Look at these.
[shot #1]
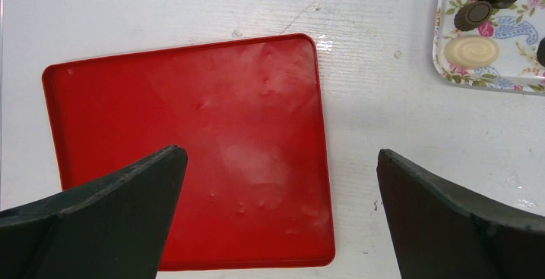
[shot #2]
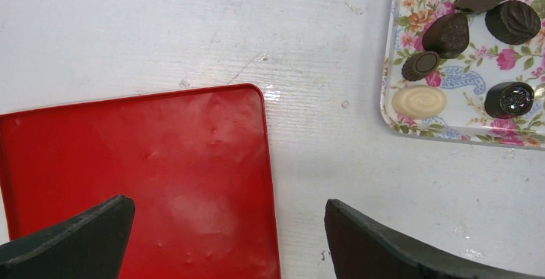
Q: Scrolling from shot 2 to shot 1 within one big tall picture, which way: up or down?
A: down
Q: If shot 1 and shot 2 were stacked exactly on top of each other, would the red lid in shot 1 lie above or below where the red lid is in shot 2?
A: above
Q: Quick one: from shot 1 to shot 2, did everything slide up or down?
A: down
